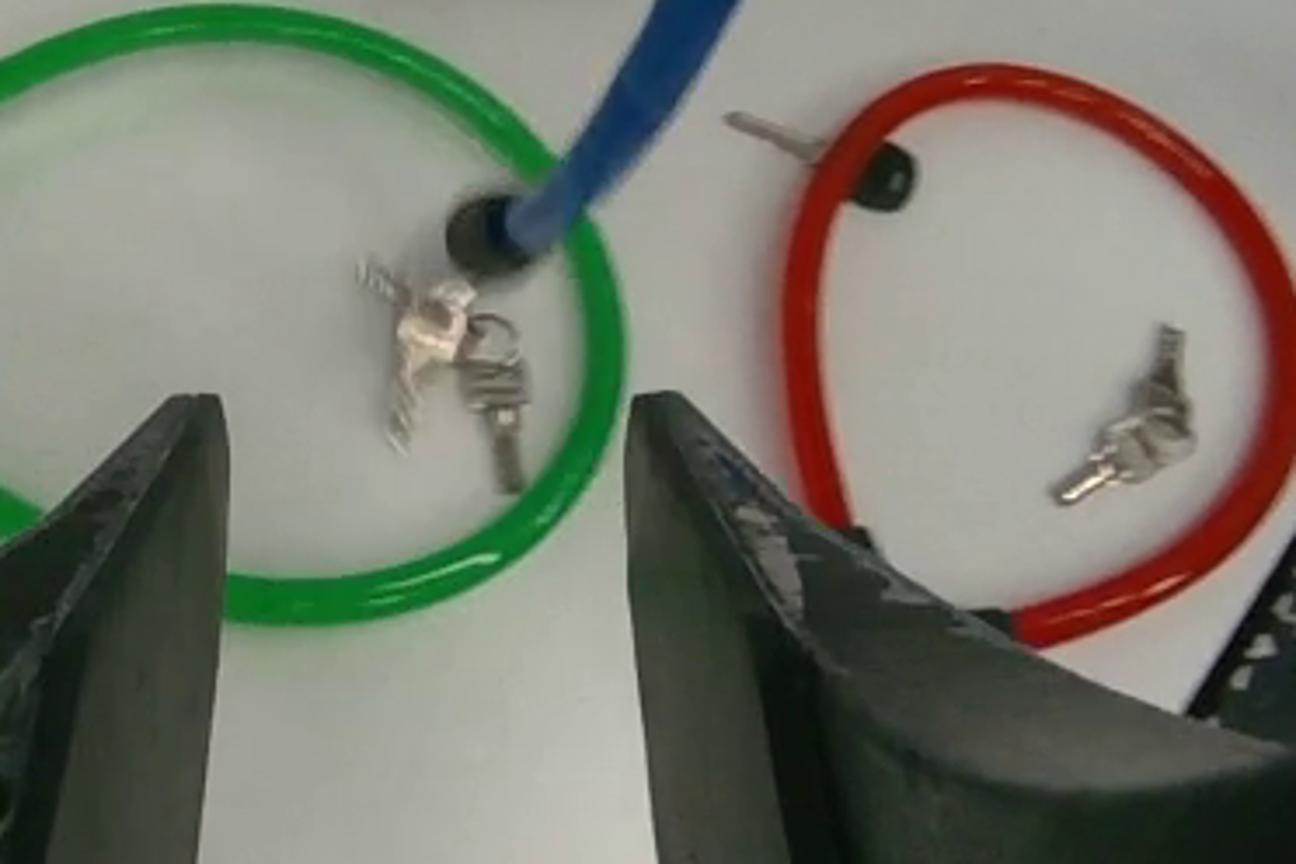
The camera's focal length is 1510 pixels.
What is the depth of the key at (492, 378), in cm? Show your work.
Physical size ~ 4.7 cm
Edge pixels: (492, 315), (492, 475)
Size in pixels = 475 - 315 = 160 px
Distance = focal length * physical size / size in pixels = 1510 * 4.7 / 160 = 44.4 cm
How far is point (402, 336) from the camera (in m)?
0.432
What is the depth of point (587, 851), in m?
0.374
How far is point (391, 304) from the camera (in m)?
0.437
